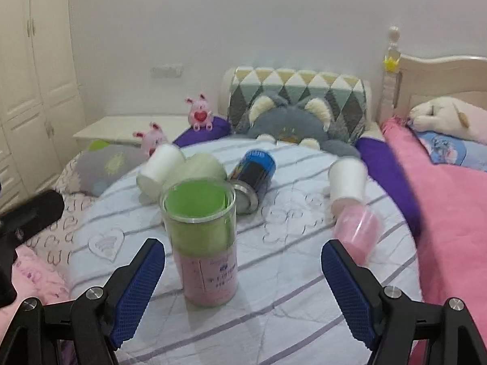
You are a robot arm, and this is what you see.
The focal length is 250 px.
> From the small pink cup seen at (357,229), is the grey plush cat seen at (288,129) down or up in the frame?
up
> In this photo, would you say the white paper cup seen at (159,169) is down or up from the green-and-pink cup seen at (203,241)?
up
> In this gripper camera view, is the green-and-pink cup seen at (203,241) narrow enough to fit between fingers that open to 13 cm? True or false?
true
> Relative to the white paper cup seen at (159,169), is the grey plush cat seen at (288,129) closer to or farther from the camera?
farther
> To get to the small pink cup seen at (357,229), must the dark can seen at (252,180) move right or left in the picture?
right
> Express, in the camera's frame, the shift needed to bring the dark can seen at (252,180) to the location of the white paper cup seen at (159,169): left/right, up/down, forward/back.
left 15.7 cm, up 1.7 cm and forward 3.9 cm
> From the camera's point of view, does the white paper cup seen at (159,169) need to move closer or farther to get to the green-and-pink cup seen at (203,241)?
closer
